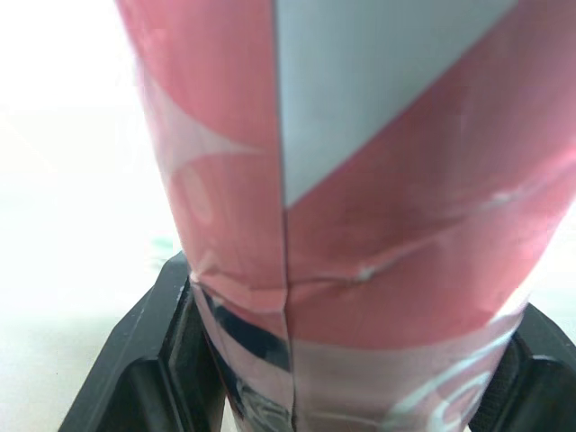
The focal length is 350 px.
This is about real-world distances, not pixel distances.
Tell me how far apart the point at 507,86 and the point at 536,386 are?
5.1cm

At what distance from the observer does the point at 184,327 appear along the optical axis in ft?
0.207

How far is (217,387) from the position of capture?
7.3 centimetres

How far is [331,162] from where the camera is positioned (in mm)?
46

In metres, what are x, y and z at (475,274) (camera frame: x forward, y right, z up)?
(0.054, 0.029, -0.009)

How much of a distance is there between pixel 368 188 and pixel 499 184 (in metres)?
0.018

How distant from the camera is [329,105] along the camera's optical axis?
4.4 centimetres

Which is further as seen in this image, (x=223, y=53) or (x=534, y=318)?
(x=534, y=318)

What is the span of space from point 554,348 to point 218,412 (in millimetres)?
66

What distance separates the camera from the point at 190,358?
6.3 centimetres

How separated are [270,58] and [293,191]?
1.7 cm

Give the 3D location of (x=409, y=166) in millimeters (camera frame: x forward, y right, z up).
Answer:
(45, 16, 6)

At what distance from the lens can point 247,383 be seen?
0.204 ft

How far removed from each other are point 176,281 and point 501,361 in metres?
0.063

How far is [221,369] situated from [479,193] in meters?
0.054

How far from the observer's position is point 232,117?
1.89 inches

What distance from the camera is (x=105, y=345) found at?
2.35 inches

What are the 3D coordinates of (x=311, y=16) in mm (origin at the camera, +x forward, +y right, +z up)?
(41, 3, 23)

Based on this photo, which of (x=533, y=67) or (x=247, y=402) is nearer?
(x=533, y=67)

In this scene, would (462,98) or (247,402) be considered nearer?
(462,98)

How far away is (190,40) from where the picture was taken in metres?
0.046
